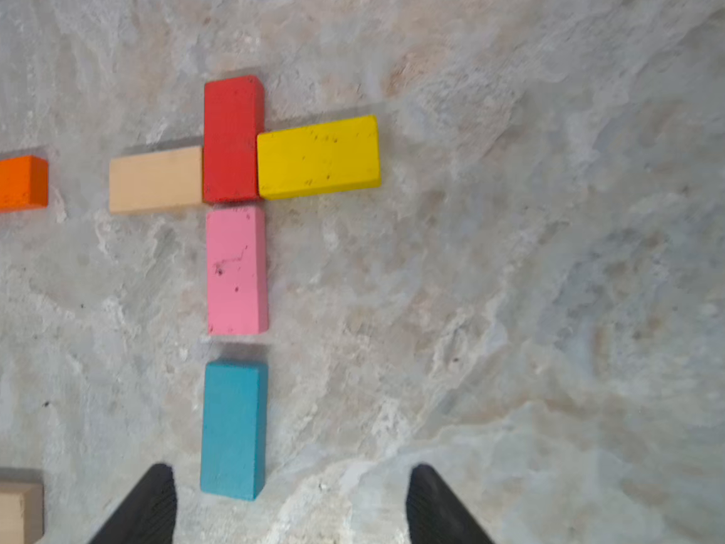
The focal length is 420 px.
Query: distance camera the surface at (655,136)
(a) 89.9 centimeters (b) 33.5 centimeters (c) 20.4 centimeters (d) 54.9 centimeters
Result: c
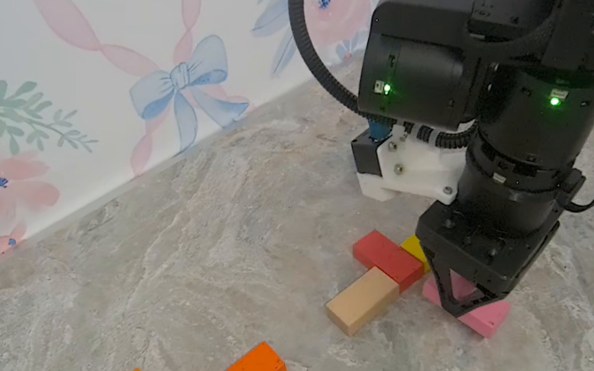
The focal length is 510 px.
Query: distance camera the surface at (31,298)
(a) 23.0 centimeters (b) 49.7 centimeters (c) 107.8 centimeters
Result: b
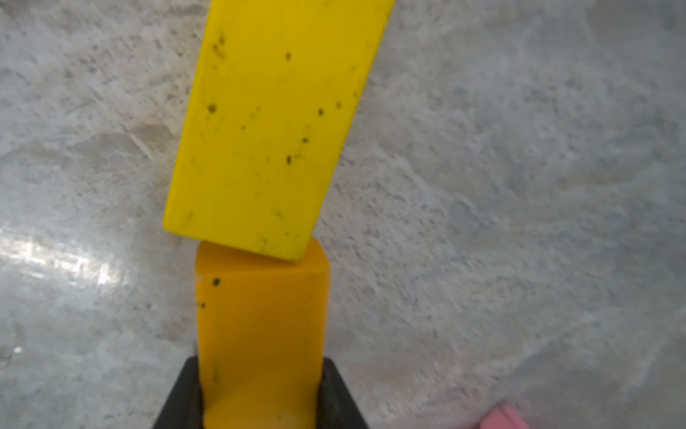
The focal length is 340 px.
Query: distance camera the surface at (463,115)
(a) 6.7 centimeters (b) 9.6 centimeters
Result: b
